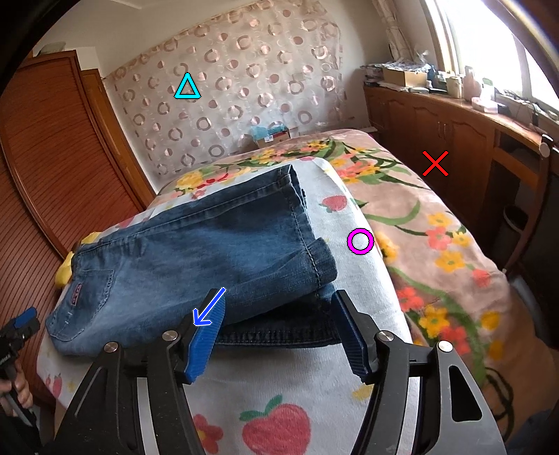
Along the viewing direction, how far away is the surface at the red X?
107.3 centimeters.

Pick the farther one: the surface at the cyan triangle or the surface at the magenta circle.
The surface at the cyan triangle.

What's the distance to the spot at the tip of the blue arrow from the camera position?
8.8 centimeters.

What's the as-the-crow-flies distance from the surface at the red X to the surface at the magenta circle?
135.6 centimeters.

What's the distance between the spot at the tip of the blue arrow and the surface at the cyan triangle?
228.7 centimeters.

